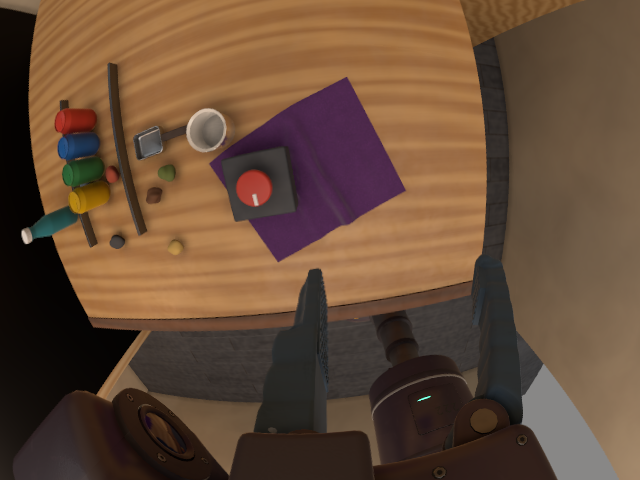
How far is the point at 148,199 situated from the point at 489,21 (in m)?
0.988

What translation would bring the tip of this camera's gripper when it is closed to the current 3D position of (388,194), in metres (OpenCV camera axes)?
(0.124, -0.122, 0.253)

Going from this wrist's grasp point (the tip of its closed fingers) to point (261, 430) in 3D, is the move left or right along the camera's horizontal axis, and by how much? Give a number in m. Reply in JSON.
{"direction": "left", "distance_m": 0.025}

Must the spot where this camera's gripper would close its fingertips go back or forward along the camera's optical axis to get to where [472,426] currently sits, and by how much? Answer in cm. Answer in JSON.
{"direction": "back", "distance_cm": 14.0}

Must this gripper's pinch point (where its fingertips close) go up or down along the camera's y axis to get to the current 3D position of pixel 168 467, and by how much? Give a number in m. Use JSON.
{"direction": "down", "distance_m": 0.024}

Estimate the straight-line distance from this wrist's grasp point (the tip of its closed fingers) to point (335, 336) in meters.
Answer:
1.531

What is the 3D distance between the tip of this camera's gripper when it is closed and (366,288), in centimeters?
34.9

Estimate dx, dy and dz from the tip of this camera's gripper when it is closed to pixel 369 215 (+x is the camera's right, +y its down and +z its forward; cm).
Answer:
(9.0, -8.4, 27.0)

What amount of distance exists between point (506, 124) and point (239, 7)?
58.78 inches

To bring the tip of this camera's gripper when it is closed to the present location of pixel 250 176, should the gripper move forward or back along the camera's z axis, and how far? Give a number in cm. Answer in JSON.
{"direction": "forward", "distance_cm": 15.7}

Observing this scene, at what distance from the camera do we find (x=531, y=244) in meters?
1.090

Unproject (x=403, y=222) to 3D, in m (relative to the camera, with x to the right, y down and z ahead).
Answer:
(0.164, -0.034, 0.476)

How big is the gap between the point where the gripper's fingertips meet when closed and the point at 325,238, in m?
0.289

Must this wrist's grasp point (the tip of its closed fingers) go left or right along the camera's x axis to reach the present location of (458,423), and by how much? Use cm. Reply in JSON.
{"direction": "right", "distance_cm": 4.5}

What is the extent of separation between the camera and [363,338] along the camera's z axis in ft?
5.297

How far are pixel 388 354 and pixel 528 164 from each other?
1.236 metres

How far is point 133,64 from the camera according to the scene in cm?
33.7

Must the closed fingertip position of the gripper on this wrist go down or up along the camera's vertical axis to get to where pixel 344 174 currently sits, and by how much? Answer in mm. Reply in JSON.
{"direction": "up", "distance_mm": 155}

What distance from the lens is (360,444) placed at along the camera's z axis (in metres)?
0.042

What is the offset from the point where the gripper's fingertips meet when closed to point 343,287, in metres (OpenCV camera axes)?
(0.046, 0.063, 0.327)
